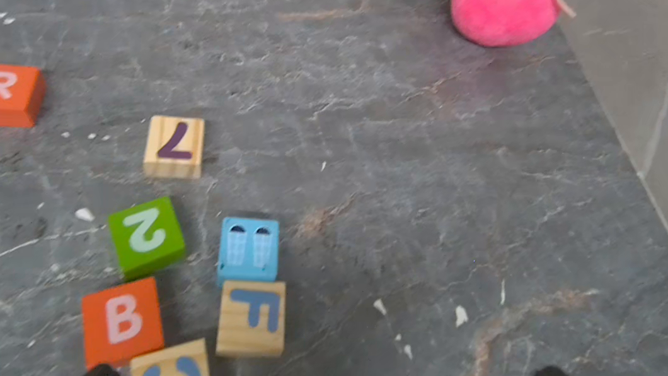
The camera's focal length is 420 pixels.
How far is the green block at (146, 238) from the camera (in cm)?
19.4
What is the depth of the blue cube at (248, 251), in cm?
20.6
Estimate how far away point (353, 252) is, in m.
0.24
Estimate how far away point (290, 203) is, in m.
0.25
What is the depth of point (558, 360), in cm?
23.6
